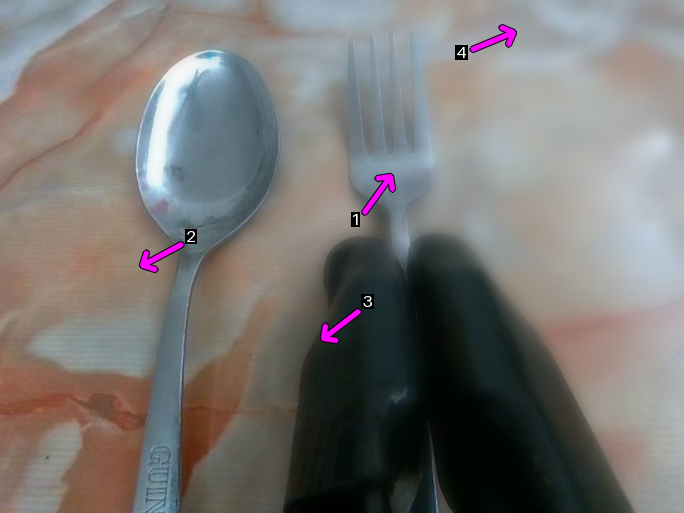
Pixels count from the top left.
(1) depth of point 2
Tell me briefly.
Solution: Estimated at 11.5 centimetres.
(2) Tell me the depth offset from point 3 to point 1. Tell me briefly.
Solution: 4.1 centimetres behind.
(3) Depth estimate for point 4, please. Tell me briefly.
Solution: Close to 14.6 centimetres.
